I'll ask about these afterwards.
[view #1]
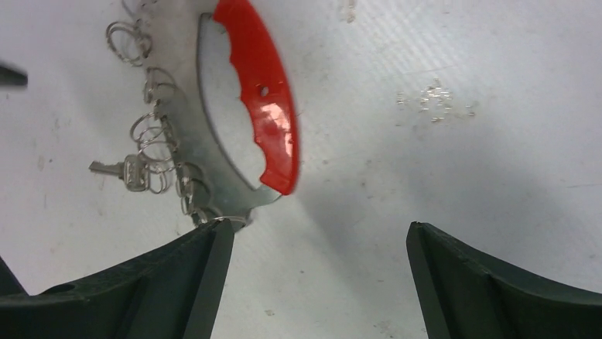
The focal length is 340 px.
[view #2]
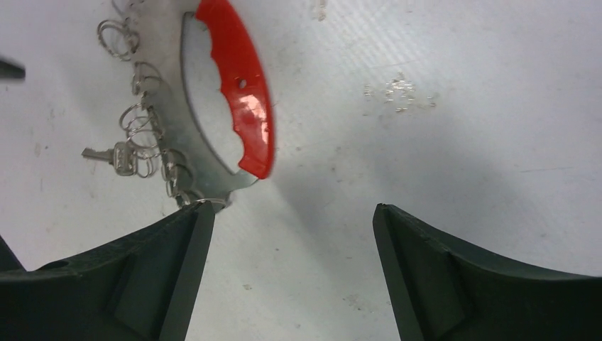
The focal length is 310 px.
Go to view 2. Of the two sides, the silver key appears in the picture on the left.
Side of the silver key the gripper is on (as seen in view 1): right
